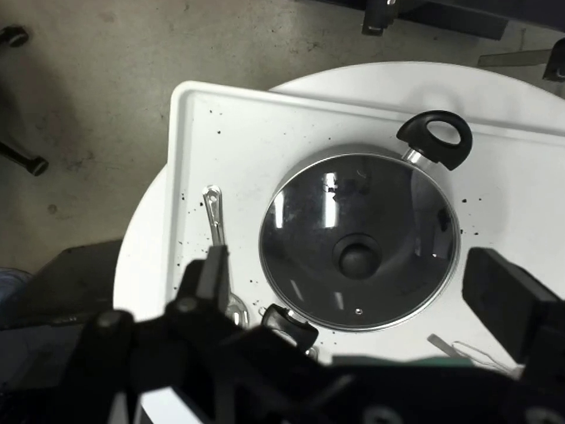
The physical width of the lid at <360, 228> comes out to 25.5 cm.
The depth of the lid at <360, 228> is 54.9 cm.
